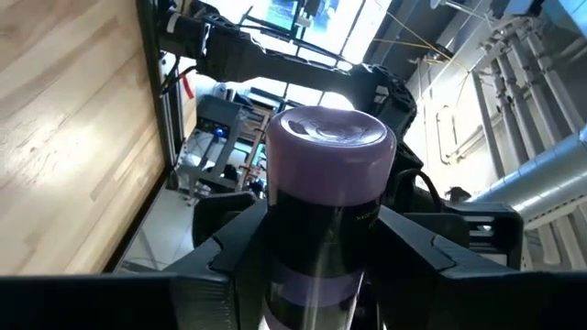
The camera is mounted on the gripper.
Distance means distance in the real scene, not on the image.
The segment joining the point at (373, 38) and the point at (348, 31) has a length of 37cm.
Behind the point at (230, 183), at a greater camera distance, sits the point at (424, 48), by 79cm.
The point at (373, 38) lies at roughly 427cm from the camera.
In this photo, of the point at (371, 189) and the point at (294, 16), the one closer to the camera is the point at (371, 189).
